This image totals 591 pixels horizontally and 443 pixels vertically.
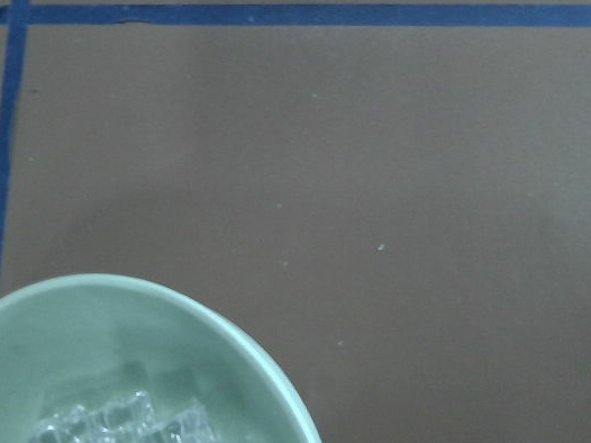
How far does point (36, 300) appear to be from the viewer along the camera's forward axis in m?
0.188

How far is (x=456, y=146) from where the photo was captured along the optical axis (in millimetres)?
229

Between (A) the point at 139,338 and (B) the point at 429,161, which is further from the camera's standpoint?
(B) the point at 429,161

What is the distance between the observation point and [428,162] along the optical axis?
22.9 cm

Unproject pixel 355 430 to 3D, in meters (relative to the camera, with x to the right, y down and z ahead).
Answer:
(0.025, 0.088, 0.222)

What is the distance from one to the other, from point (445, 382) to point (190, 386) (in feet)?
0.348

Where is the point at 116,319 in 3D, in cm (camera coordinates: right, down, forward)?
(-6.8, 3.7, 19.5)

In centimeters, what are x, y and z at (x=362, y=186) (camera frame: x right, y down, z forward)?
(2.9, -1.6, 23.0)

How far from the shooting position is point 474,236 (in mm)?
225

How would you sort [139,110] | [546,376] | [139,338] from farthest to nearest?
[139,110] → [546,376] → [139,338]

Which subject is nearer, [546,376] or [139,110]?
[546,376]

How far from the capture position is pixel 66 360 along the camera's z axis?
7.64 inches

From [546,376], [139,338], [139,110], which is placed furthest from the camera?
[139,110]

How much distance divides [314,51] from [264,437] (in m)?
0.166

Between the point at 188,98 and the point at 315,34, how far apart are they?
65 mm

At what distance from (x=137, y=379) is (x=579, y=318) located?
182 mm

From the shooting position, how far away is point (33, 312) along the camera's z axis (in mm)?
189

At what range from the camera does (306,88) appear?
23.5 centimetres

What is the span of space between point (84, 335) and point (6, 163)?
103 mm

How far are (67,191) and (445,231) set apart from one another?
0.172 meters

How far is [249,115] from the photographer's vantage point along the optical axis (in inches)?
9.28

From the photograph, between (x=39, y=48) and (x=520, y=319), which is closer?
(x=520, y=319)

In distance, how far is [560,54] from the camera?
22.9 centimetres
